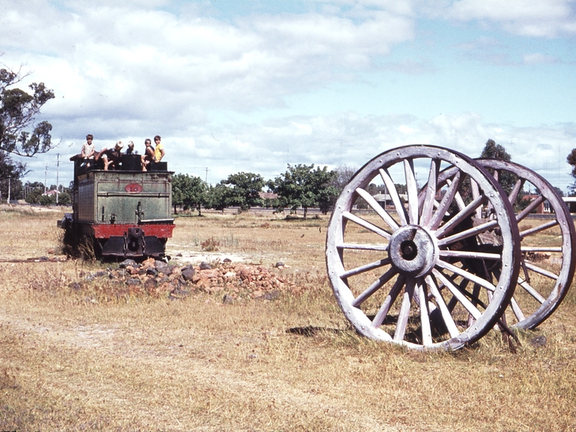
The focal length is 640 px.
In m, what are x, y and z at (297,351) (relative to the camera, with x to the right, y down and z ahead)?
(0.10, 1.45, 6.85)

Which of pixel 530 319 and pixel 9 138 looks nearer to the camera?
pixel 530 319

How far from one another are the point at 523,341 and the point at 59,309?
6.48 m

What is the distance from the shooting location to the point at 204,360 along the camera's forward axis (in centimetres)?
666

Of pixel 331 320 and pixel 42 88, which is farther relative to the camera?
pixel 42 88

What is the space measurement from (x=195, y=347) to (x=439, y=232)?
302cm

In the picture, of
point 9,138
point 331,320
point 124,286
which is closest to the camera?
point 331,320

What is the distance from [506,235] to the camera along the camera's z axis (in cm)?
592

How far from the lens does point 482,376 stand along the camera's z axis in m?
5.79

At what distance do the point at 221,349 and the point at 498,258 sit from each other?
10.4 ft

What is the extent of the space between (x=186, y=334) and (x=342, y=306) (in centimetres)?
217

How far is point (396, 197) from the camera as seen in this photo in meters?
6.88

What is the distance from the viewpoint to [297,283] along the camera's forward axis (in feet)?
40.0

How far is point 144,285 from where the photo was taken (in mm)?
11475

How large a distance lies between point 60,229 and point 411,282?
81.9 ft

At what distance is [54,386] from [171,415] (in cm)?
132

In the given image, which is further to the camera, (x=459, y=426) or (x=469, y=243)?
(x=469, y=243)

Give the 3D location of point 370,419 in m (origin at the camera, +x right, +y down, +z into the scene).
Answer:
(0.62, 1.53, 4.77)

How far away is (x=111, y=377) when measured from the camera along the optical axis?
5884 millimetres

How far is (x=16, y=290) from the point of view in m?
11.1

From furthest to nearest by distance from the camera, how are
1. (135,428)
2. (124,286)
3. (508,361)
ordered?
(124,286) → (508,361) → (135,428)

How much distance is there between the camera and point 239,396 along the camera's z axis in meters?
5.34

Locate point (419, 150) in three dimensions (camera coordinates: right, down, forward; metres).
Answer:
(1.37, -0.68, 6.56)
